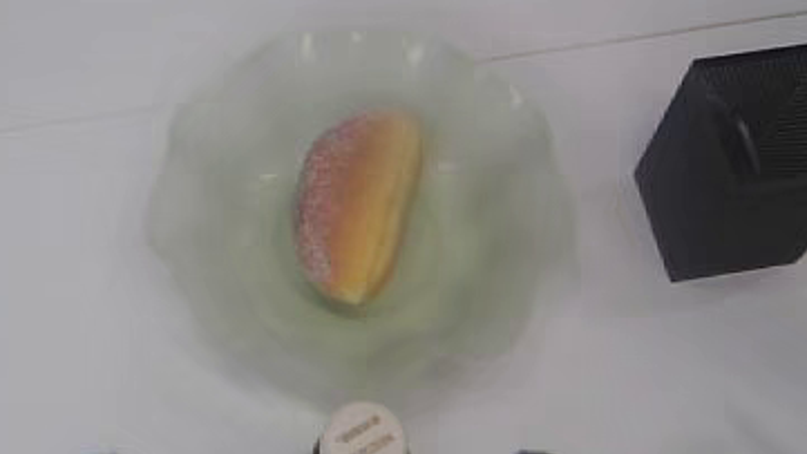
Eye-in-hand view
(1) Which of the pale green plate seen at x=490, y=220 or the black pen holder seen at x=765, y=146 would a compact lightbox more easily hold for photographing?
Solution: the black pen holder
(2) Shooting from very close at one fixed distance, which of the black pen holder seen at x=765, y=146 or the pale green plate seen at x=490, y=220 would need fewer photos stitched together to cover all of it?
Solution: the black pen holder
